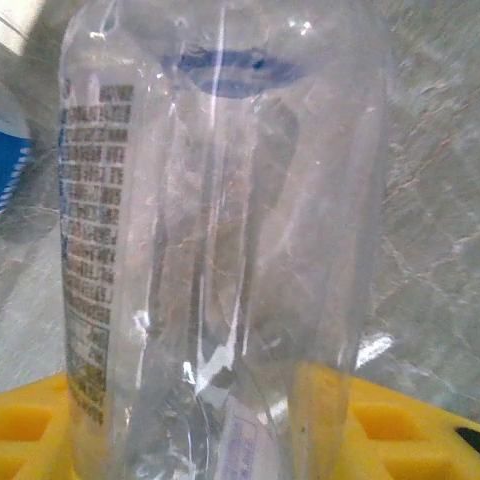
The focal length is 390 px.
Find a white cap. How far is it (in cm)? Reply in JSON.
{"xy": [6, 20], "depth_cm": 11.2}
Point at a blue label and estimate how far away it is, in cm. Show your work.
Location: (232, 74)
Edges: (182, 71), (303, 74)
Size in pixels = sqrt((303 - 182)^2 + (74 - 71)^2) = 121 px
True size ≈ 4.5 cm
Depth = focal length * true size / size in pixels = 390 * 4.5 / 121 = 14.5 cm
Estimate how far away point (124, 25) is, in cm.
14.5
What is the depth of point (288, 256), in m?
0.150
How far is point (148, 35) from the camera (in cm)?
14.5
